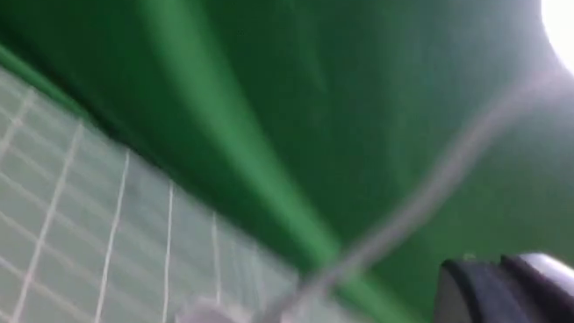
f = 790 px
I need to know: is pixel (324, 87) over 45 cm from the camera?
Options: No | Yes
Yes
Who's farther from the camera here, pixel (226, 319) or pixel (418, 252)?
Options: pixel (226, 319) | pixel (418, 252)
pixel (418, 252)
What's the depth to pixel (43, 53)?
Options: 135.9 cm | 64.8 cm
64.8 cm
